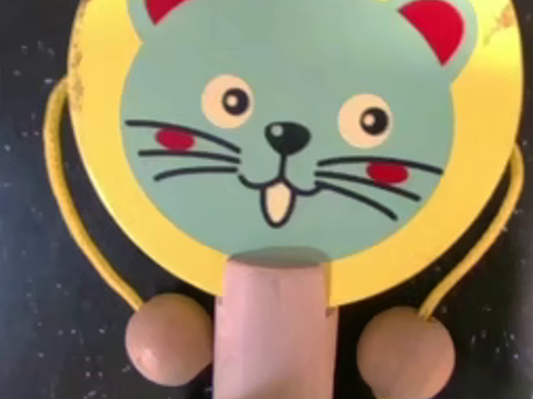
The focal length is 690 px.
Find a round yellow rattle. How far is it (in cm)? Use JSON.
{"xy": [288, 91], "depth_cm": 7.3}
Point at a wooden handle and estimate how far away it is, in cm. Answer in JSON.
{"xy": [275, 316], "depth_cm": 7.7}
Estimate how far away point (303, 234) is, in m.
0.077
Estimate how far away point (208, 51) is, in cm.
7.3
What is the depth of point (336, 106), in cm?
7.3
